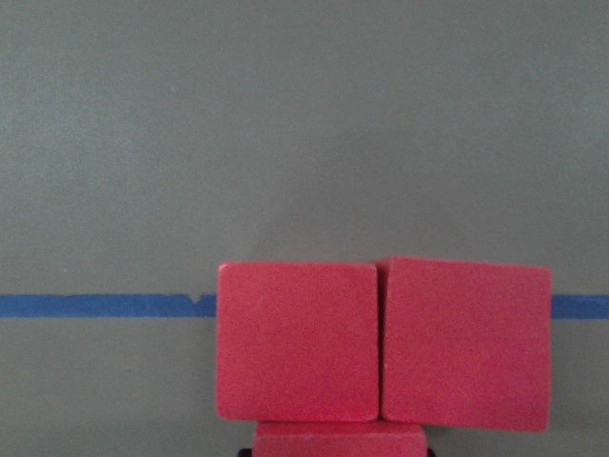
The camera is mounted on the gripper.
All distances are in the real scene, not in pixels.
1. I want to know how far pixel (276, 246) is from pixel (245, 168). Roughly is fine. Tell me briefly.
The distance of pixel (276, 246) from pixel (245, 168) is about 0.04 m.
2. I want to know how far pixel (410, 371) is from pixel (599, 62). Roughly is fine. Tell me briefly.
The distance of pixel (410, 371) from pixel (599, 62) is about 0.16 m.
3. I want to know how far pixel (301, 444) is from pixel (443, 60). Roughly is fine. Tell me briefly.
The distance of pixel (301, 444) from pixel (443, 60) is about 0.16 m.
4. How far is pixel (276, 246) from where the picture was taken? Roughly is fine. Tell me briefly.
The range from the camera to pixel (276, 246) is 0.19 m.
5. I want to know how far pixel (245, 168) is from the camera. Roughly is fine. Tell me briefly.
Measured from the camera, pixel (245, 168) is 0.19 m away.
